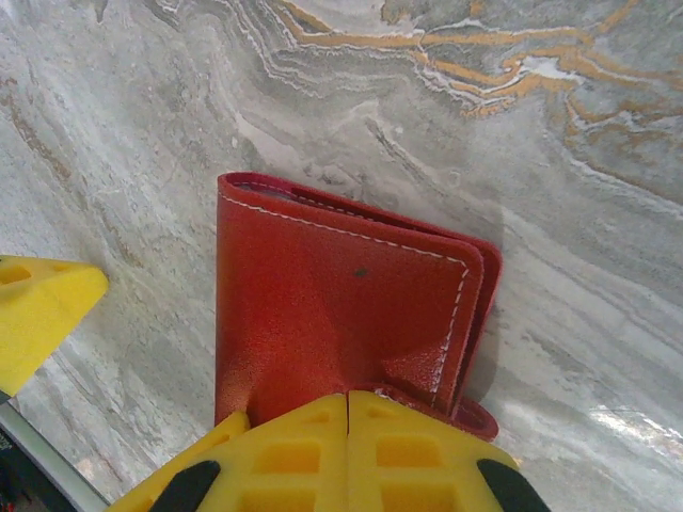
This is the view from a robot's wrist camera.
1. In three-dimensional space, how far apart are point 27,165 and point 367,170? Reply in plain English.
The distance from point 27,165 to point 367,170 is 7.1 in.
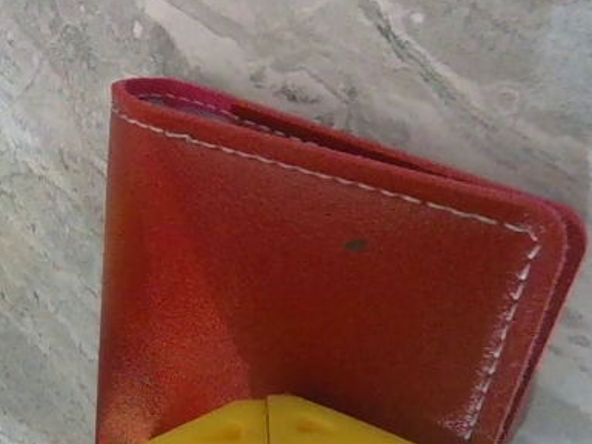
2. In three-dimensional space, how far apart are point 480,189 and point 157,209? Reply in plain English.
The distance from point 480,189 to point 157,209 is 1.9 in.
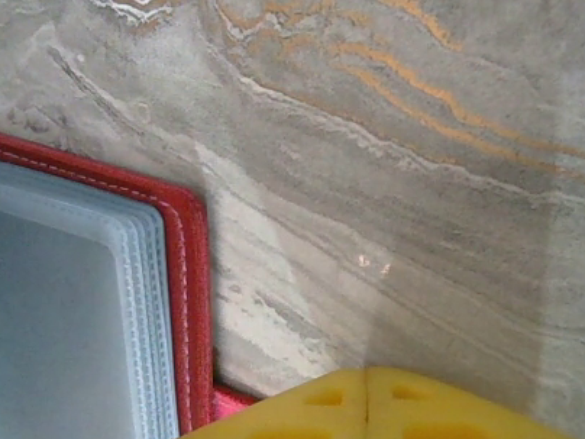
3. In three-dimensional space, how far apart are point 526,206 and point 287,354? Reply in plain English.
The distance from point 526,206 to point 287,354 is 2.1 in.
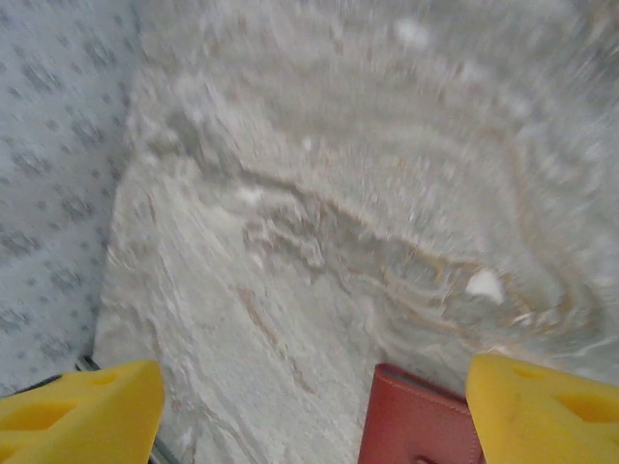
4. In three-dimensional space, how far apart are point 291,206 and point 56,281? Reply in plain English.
The distance from point 291,206 to point 56,281 is 18.2 in.
